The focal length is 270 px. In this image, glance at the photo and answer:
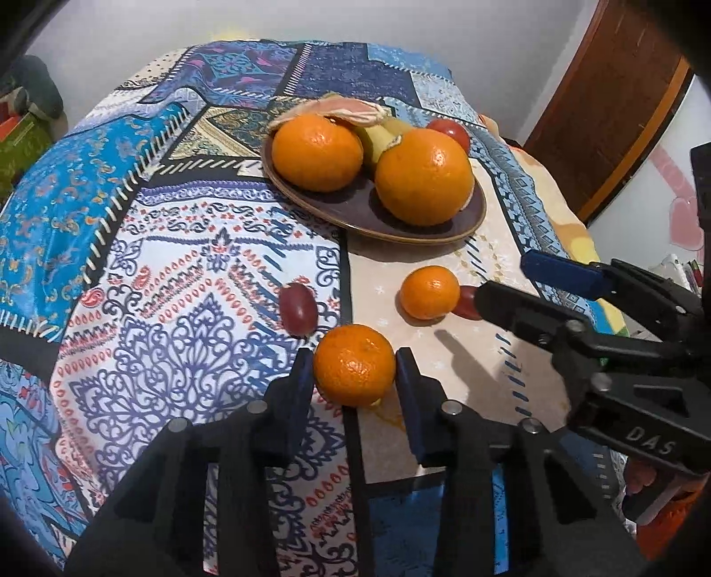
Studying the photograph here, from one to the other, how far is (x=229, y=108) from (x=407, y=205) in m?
0.254

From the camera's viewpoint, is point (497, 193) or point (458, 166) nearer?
point (458, 166)

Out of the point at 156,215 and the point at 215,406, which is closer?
the point at 215,406

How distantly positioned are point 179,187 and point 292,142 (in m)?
0.096

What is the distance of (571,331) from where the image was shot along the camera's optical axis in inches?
2.78

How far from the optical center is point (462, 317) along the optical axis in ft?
0.525

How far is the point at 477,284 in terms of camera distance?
0.582 feet

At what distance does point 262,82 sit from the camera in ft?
0.972

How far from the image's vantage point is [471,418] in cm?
6.8

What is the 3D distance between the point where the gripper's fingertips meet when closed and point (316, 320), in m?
0.026

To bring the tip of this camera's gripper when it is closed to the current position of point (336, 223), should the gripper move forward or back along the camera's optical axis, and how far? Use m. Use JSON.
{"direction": "forward", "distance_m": 0.022}

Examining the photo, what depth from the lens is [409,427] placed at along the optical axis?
80 millimetres

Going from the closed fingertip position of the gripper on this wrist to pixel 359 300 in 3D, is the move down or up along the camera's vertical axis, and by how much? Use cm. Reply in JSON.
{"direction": "up", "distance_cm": 2.7}

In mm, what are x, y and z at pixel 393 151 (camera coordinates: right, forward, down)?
(23, 156, -85)

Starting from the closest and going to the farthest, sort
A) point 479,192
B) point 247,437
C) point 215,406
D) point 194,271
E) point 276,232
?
point 247,437
point 215,406
point 194,271
point 276,232
point 479,192

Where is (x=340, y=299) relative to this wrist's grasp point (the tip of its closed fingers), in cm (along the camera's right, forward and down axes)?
(-0.8, 1.9, -2.8)

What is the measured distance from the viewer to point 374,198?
0.198 meters

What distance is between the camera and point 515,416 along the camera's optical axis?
0.127 m

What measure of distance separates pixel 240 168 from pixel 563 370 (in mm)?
229

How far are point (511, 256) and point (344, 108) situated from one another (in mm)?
181

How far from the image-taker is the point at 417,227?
0.179 metres

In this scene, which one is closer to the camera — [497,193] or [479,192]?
[479,192]

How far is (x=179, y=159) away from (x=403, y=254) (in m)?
0.205

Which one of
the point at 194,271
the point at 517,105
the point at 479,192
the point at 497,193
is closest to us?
the point at 194,271

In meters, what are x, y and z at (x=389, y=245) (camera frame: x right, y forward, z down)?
(0.022, 0.179, -0.027)

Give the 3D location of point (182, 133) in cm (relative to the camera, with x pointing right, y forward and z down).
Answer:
(-17.2, 20.0, -15.1)

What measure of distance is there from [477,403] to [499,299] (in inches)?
2.54
